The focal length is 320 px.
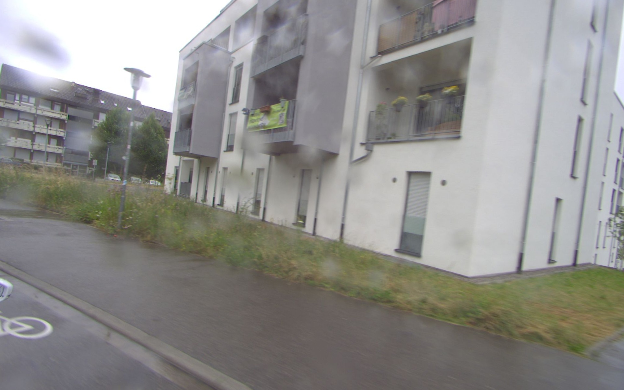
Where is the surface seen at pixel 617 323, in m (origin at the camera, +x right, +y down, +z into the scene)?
(5.36, 2.03, 5.66)

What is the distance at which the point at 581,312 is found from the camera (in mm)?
6095

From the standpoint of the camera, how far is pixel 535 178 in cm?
1030

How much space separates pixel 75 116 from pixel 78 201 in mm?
56430

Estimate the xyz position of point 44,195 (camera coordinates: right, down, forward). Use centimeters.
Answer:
(-909, -27, 1083)

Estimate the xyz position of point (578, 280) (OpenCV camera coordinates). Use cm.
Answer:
(802, 225, 971)

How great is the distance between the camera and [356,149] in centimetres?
1148

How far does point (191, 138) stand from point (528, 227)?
18355 millimetres

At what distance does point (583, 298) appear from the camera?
722cm

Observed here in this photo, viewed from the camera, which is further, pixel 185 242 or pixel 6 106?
pixel 6 106

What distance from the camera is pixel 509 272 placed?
9.60m

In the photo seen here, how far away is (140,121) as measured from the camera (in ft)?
201

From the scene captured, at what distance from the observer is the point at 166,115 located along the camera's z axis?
225 ft

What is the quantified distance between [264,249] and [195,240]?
5.48ft

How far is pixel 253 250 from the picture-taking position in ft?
24.5

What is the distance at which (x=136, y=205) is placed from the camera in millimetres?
8924

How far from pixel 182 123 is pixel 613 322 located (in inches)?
942

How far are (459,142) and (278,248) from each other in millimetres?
5505

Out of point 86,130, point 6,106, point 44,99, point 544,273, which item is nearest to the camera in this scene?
point 544,273

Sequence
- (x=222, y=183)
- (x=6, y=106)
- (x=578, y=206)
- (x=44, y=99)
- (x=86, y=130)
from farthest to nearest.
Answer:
1. (x=86, y=130)
2. (x=44, y=99)
3. (x=6, y=106)
4. (x=222, y=183)
5. (x=578, y=206)

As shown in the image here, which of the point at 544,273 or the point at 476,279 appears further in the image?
the point at 544,273

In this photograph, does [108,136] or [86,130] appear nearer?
[108,136]

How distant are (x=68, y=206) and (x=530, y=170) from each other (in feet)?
48.4
